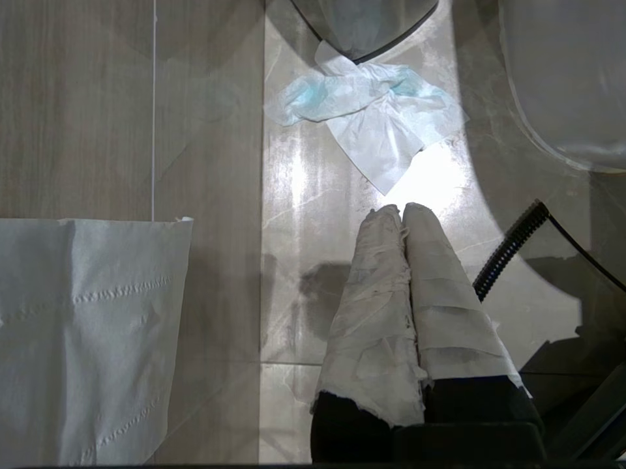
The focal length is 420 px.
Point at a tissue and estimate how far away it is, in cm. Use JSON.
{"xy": [389, 114], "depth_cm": 59.1}
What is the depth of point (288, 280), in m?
0.610
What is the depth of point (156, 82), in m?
0.331
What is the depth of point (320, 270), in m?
0.607
